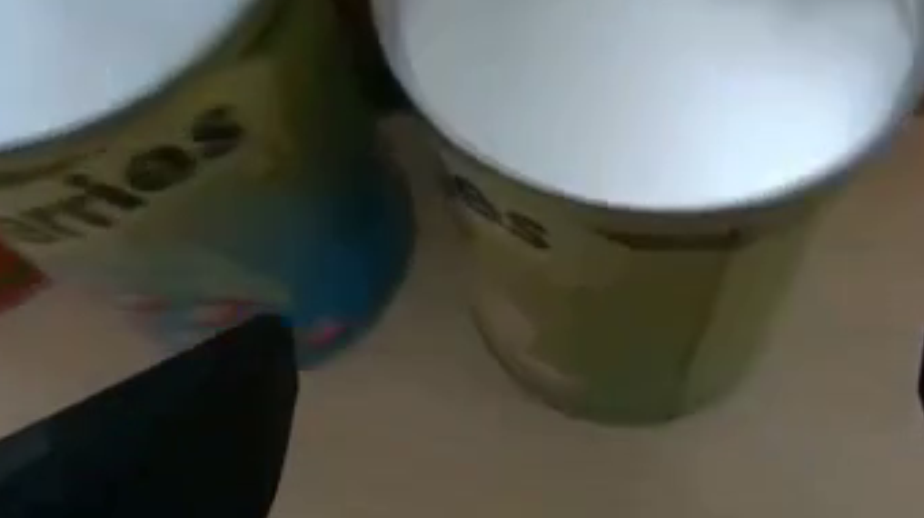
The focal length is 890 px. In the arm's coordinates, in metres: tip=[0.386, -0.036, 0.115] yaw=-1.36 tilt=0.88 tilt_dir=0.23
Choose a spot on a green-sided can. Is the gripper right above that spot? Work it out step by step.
Green-sided can: pixel (655, 17)
Going straight down, the gripper lands at: (612, 504)
Gap right in the picture ~ 0.004 m
Gap up in the picture ~ 0.034 m
Picture right, in the arm's axes = (cos(yaw), sin(yaw)) = (cos(-1.36), sin(-1.36)) = (0.209, -0.978)
Picture up, in the arm's axes = (-sin(yaw), cos(yaw)) = (0.978, 0.209)
Move = gap right * picture right + gap up * picture up = 0.004 * (0.209, -0.978) + 0.034 * (0.978, 0.209) = (0.034, 0.003) m
Target = tip + move = (0.386, -0.036) + (0.034, 0.003) = (0.420, -0.033) m
Length of the move = sqrt(0.034**2 + 0.003**2) = 0.034 m
Lined up (within 0.02 m)? 0.034 >= 0.02, so no
